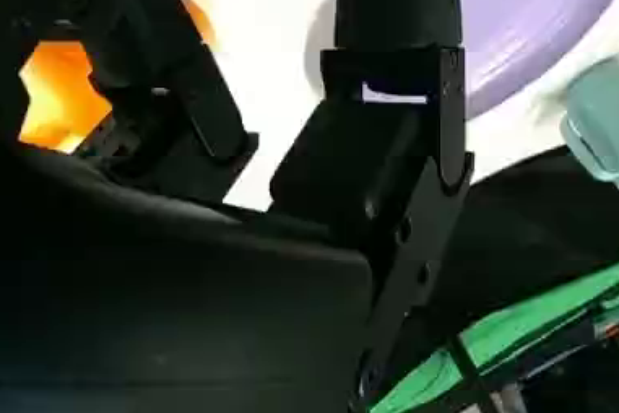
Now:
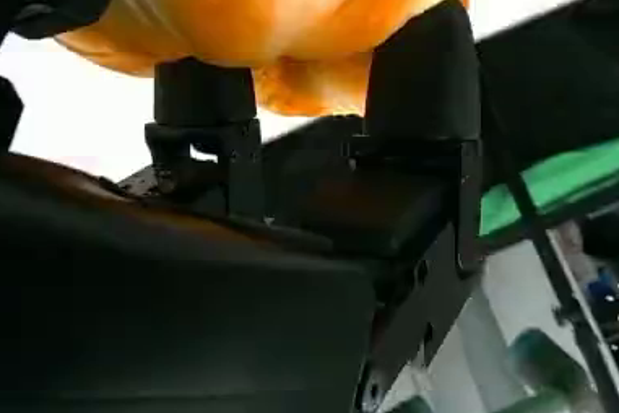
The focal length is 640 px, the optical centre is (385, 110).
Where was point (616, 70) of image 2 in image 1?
[532, 231]
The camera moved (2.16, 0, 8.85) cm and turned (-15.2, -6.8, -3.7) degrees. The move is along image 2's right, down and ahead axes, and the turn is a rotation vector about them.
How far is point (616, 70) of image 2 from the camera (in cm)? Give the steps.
Match in image 1: (532, 231)
Lens distortion: small
Corrected for the turn = (532, 231) rotated by (15.2, 6.8, 3.7) degrees = (609, 73)
Disparity in x = 609 - 616 = -7 px, too small to triangulate
Depth by eye ≈ 85.3 cm
